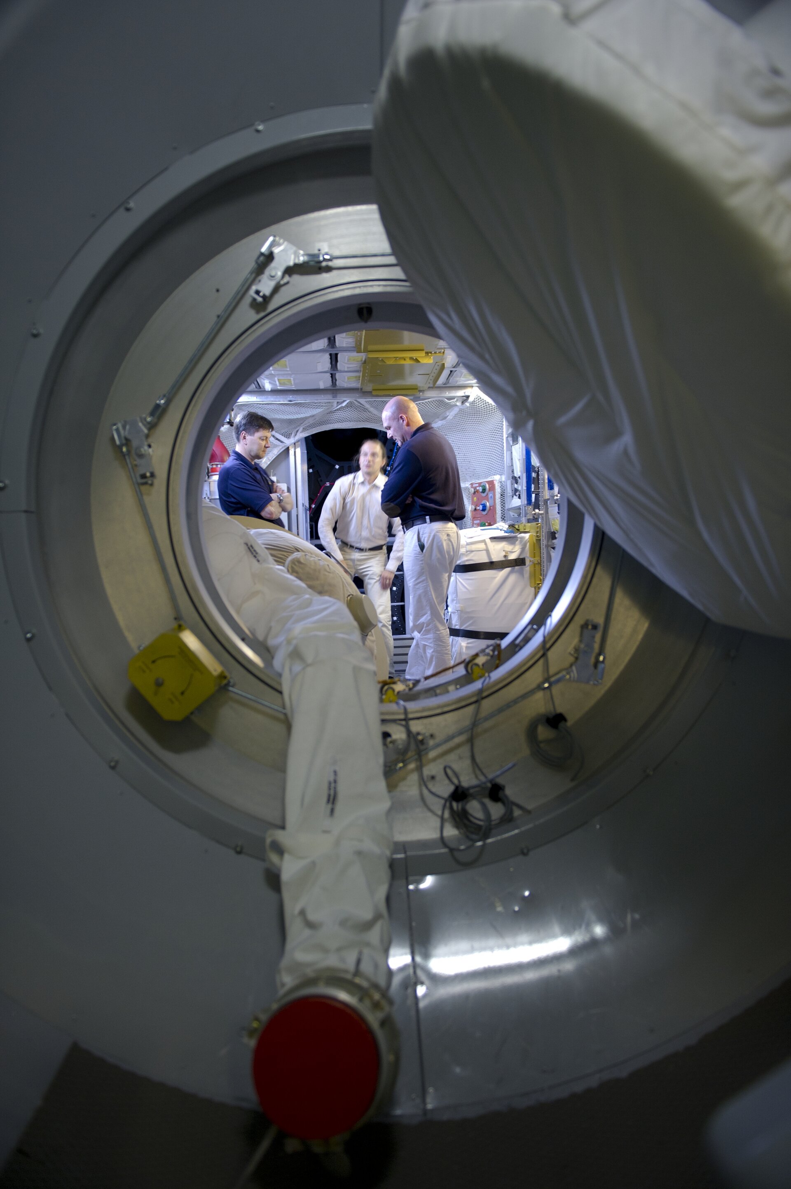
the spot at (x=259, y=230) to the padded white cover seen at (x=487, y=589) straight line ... 3.1m
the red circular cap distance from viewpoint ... 1.3m
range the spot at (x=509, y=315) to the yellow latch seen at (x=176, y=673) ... 1.0m
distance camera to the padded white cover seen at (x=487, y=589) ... 4.7m
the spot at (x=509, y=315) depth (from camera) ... 1.4m
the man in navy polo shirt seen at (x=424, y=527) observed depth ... 4.5m
